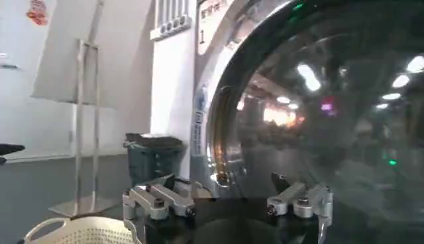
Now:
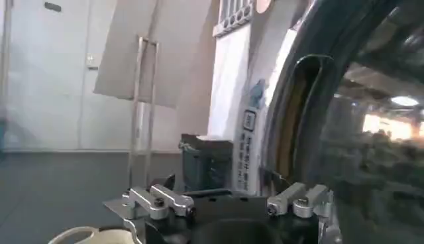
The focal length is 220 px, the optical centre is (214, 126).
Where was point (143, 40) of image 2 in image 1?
[84, 44]
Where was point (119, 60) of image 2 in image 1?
[60, 63]
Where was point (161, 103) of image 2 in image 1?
[105, 104]
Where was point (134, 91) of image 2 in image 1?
[77, 94]
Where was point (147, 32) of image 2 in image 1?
[88, 37]
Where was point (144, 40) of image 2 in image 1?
[85, 44]
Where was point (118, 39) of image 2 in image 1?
[57, 43]
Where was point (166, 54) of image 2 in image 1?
[108, 58]
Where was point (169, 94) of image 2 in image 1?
[113, 96]
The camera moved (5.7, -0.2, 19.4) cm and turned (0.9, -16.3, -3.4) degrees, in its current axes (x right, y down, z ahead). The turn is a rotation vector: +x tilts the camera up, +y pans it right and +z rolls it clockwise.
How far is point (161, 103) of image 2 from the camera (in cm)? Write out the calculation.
Same point in image 1: (105, 104)
Lens distortion: small
Corrected for the turn = (105, 104) rotated by (-0.9, 16.3, 3.4) degrees = (176, 105)
Shift in x = 176 − 161 = 15 px
Pixels from centre = 176 − 214 = -38 px
Depth = (focal length × move right − pixels from centre × move ahead) / shift = (220 × 5.7 − (-38) × 19.4) / 15 = (1254 − (-737.2)) / 15 = 1991.2 / 15 = 132.7 cm
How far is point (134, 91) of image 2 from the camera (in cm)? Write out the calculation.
Same point in image 1: (77, 94)
Lens distortion: small
Corrected for the turn = (77, 94) rotated by (-0.9, 16.3, 3.4) degrees = (154, 96)
Shift in x = 154 − 134 = 20 px
Pixels from centre = 154 − 214 = -60 px
Depth = (focal length × move right − pixels from centre × move ahead) / shift = (220 × 5.7 − (-60) × 19.4) / 20 = (1254 − (-1164)) / 20 = 2418 / 20 = 120.9 cm
